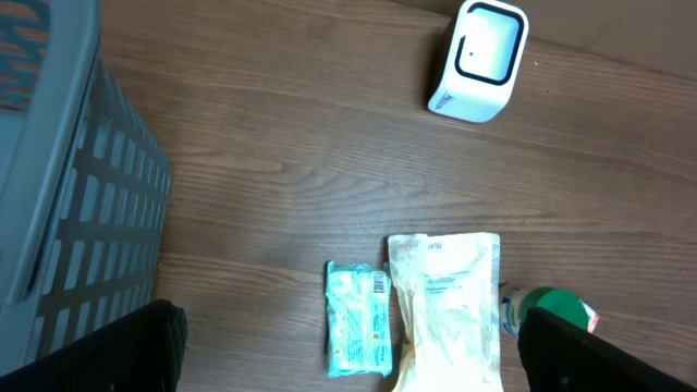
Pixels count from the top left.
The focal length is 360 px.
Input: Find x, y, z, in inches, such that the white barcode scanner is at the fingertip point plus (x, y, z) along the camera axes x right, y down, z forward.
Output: (6.3, -8.8, 12.5)
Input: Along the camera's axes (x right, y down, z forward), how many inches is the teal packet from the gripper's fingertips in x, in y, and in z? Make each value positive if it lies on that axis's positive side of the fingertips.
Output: (0.5, 2.6, 12.1)
